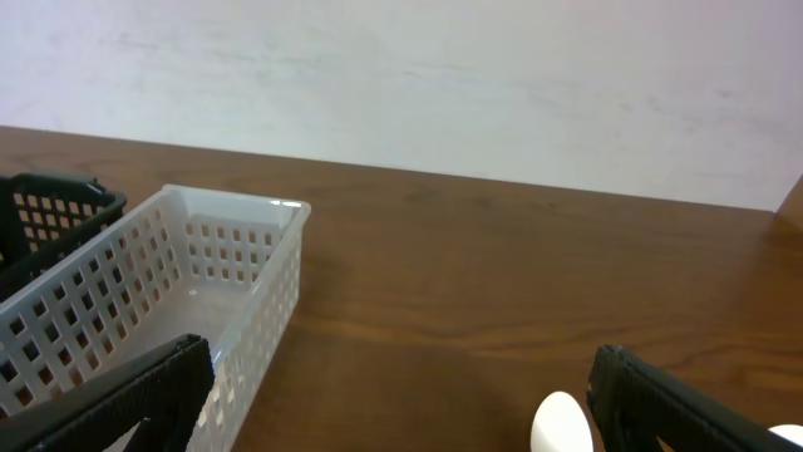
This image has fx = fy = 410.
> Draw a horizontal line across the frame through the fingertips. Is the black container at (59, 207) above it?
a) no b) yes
b
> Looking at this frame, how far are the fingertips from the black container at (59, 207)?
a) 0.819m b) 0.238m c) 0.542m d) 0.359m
d
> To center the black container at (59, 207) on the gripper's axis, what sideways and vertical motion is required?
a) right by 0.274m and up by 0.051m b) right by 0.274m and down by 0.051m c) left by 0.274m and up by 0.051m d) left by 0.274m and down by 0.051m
d
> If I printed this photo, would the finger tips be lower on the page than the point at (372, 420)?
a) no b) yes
a
